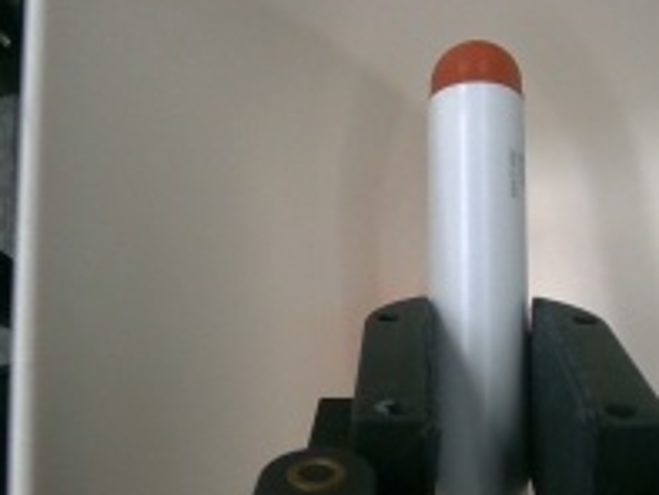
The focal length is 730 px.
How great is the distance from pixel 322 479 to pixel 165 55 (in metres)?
0.073

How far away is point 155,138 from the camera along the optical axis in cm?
11.0

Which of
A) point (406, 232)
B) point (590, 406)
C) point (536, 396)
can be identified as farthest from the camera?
point (406, 232)

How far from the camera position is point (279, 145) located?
145 millimetres

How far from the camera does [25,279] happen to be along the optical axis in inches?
3.25

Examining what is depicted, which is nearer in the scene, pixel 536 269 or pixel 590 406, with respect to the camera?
pixel 590 406

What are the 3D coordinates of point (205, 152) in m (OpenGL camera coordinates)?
(-0.020, 0.015, -0.123)

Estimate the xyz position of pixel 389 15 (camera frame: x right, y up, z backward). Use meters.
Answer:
(0.013, 0.048, -0.154)

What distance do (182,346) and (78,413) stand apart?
24 mm

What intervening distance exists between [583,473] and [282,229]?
85 millimetres

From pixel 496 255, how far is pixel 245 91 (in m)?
0.059

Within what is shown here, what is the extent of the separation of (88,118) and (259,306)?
0.150 feet

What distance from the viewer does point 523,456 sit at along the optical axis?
3.68 inches

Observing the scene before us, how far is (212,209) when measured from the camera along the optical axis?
122 mm

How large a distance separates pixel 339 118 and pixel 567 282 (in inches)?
3.34

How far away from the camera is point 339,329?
6.28 inches

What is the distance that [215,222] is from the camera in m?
0.122

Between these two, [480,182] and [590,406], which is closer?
[590,406]

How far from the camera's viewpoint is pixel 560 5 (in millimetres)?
156

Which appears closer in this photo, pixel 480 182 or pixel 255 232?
pixel 480 182

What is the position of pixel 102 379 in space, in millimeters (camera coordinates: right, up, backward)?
(-27, -16, -88)

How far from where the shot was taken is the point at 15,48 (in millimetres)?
1292

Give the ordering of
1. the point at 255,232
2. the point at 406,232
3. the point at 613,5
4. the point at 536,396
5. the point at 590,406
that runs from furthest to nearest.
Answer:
the point at 406,232 > the point at 613,5 > the point at 255,232 > the point at 536,396 > the point at 590,406
